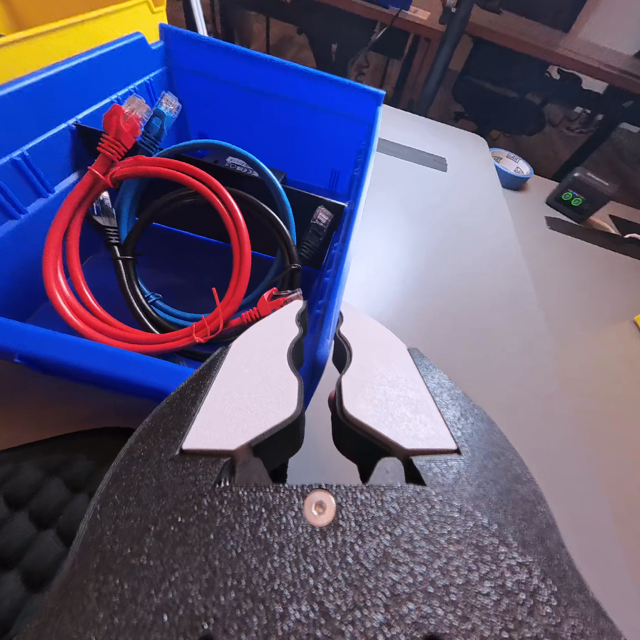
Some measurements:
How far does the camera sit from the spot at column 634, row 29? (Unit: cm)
279.2 cm
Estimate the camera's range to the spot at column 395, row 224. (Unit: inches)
12.7 in
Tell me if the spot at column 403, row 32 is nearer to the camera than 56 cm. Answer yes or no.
No
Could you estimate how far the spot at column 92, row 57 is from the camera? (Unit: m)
0.182 m
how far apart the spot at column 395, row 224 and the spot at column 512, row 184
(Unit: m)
0.344 m
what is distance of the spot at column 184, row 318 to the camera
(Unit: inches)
7.1 in
